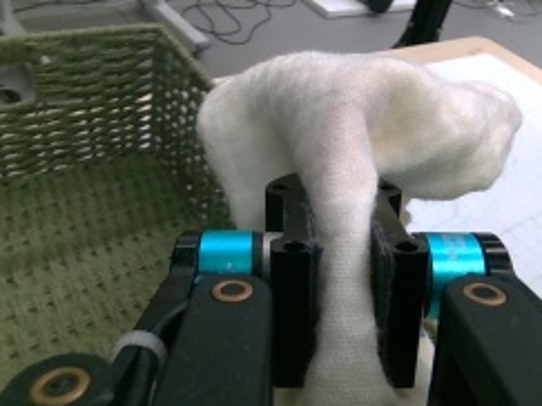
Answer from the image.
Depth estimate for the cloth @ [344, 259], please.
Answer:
~8.8 centimetres
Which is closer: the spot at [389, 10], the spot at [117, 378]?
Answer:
The spot at [117, 378]
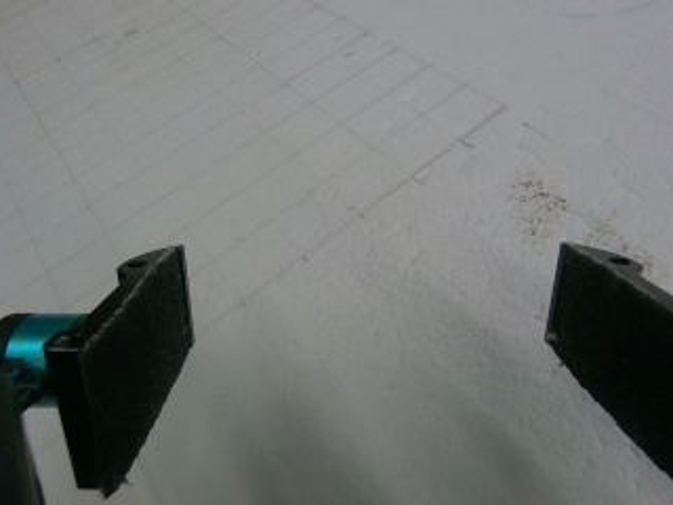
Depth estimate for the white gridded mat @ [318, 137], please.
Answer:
~17.7 centimetres
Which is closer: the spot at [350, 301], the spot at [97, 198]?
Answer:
The spot at [350, 301]
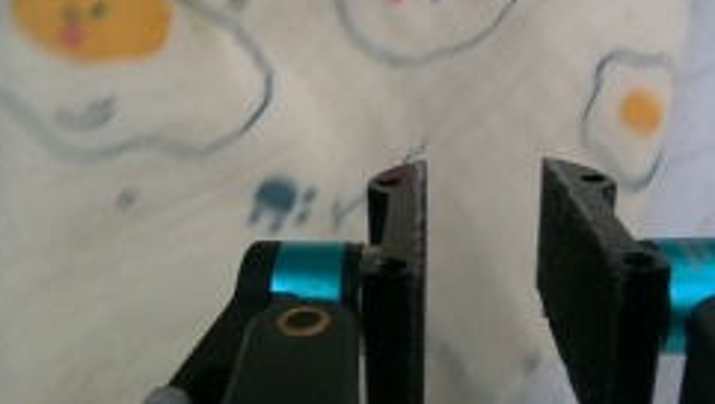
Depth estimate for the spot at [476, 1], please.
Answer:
~16.2 centimetres
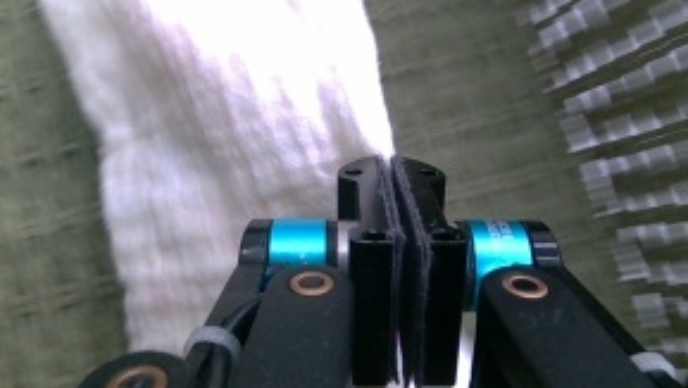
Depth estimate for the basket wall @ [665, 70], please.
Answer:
~15.6 centimetres
